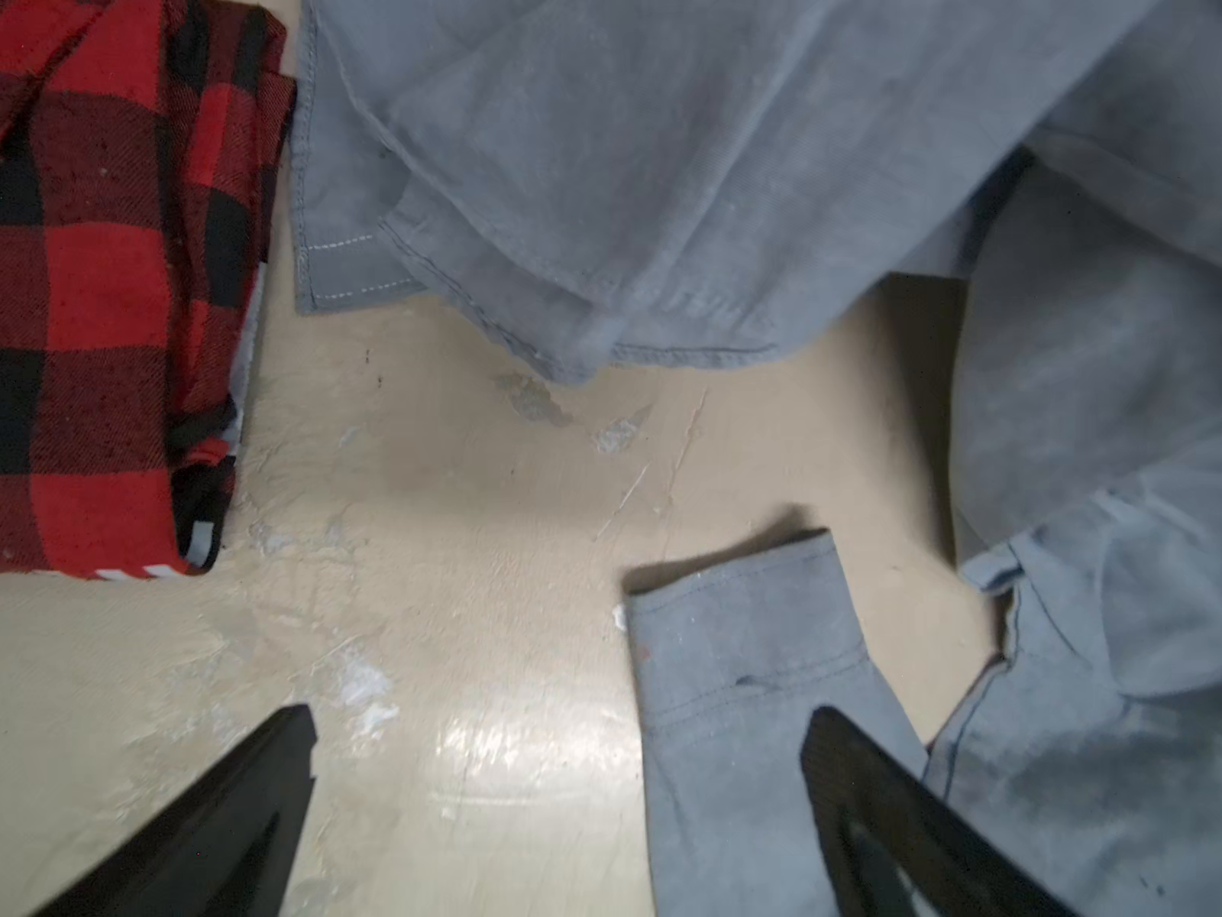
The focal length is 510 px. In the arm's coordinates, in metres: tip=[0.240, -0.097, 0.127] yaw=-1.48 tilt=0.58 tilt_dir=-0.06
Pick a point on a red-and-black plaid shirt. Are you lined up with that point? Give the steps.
Red-and-black plaid shirt: at (11, 318)
Spot straight below the gripper: (522, 611)
Error right in the picture ≈ -0.164 m
Error up in the picture ≈ 0.096 m
Picture right, in the arm's axes = (cos(yaw), sin(yaw)) = (cos(-1.48), sin(-1.48)) = (0.091, -0.996)
Picture up, in the arm's axes = (-sin(yaw), cos(yaw)) = (0.996, 0.091)
Move = error right × picture right + error up × picture up = -0.164 × (0.091, -0.996) + 0.096 × (0.996, 0.091) = (0.081, 0.172) m
Target = tip + move = (0.240, -0.097) + (0.081, 0.172) = (0.321, 0.075) m
Length of the move = √(0.081² + 0.172²) = 0.190 m
Lined up (within 0.02 m)? 0.190 ≥ 0.02, so no
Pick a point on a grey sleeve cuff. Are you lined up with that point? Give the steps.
Grey sleeve cuff: at (732, 635)
Spot straight below the gripper: (522, 611)
Error right in the picture ≈ 0.084 m
Error up in the picture ≈ -0.010 m
Picture right, in the arm's axes = (cos(yaw), sin(yaw)) = (cos(-1.48), sin(-1.48)) = (0.091, -0.996)
Picture up, in the arm's axes = (-sin(yaw), cos(yaw)) = (0.996, 0.091)
Move = error right × picture right + error up × picture up = 0.084 × (0.091, -0.996) + (-0.010) × (0.996, 0.091) = (-0.002, -0.085) m
Target = tip + move = (0.240, -0.097) + (-0.002, -0.085) = (0.238, -0.182) m
Length of the move = √((-0.002)² + (-0.085)²) = 0.085 m
Lined up (within 0.02 m)? 0.085 ≥ 0.02, so no
